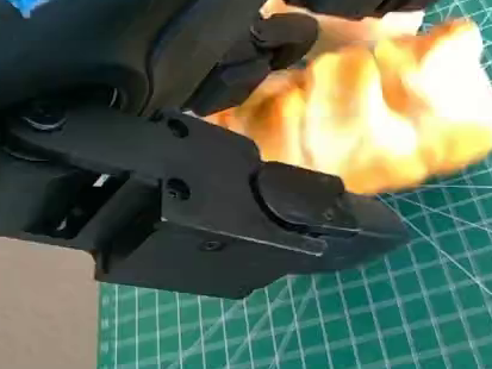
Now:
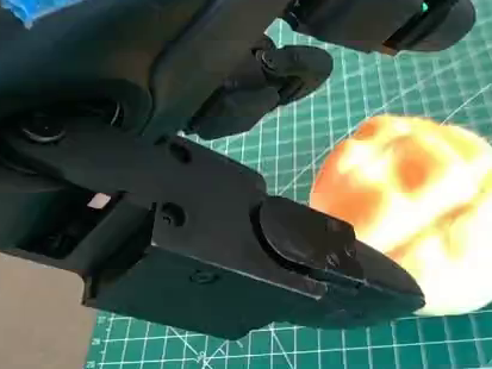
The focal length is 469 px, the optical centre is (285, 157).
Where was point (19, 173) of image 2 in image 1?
on the gripper
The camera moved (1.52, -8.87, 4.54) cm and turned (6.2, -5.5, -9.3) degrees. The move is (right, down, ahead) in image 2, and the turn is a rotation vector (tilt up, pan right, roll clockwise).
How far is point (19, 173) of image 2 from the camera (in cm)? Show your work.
Same point in image 1: it moves with the camera, so can't triangulate
Depth: about 5.9 cm
